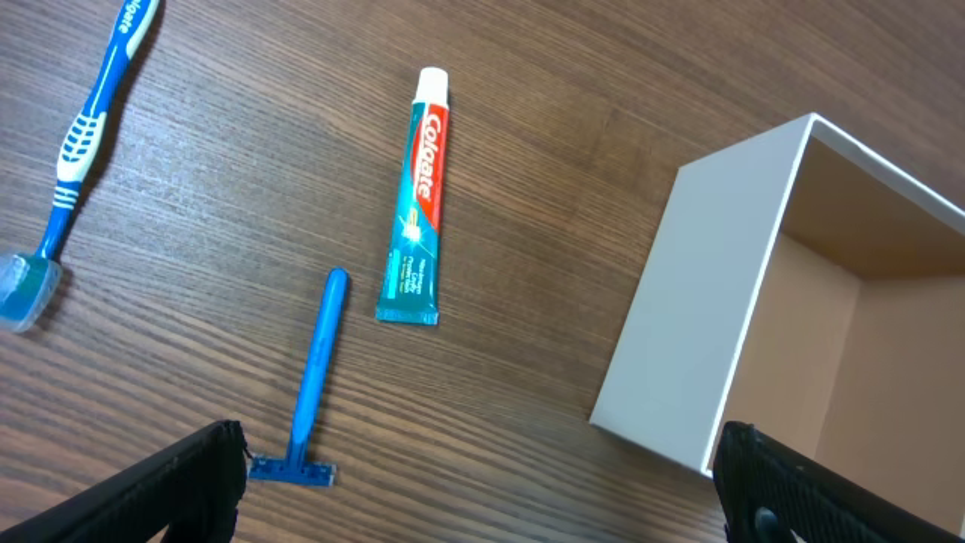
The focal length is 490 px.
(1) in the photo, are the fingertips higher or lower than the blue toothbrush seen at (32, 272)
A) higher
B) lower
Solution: B
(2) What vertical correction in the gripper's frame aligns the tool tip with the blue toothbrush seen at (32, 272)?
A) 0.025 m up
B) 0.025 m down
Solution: B
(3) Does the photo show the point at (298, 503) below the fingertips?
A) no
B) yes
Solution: B
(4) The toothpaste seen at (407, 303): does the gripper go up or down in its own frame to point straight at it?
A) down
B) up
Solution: A
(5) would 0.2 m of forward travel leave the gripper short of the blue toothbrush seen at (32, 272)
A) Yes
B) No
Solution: B
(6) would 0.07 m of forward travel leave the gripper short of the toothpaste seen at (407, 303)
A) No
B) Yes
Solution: B
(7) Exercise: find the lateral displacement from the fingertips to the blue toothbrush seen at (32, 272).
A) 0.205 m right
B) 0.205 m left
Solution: B
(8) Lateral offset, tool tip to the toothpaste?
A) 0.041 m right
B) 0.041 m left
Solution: B
